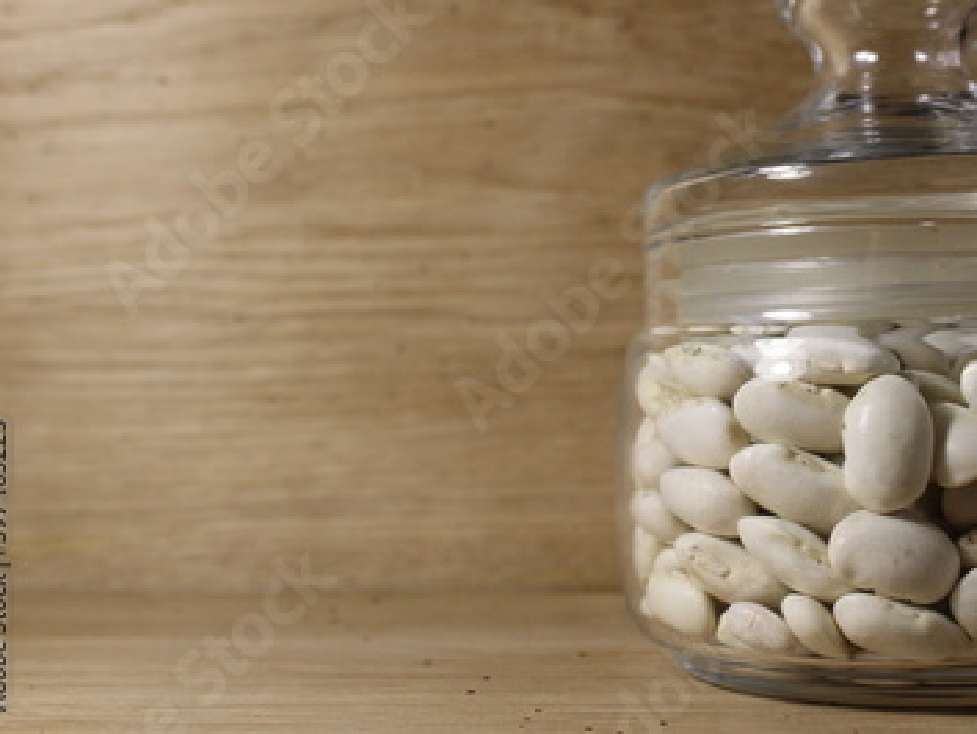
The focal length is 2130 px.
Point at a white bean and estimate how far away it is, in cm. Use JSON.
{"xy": [898, 630], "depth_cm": 35.2}
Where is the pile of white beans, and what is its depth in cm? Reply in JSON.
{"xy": [901, 498], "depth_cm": 35.1}
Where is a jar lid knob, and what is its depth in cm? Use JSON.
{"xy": [901, 23], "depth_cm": 40.6}
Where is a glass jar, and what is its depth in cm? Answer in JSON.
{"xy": [914, 371], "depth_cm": 36.2}
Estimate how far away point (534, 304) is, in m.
0.489
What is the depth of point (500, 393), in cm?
49.0
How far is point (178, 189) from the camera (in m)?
0.497
